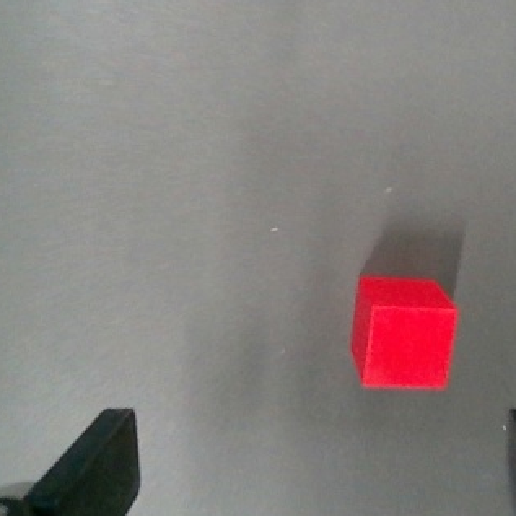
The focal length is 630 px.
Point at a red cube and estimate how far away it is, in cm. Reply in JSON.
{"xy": [402, 337], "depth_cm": 23.8}
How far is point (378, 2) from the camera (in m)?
0.247
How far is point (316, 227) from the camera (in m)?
0.265
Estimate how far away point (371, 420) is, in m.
0.289
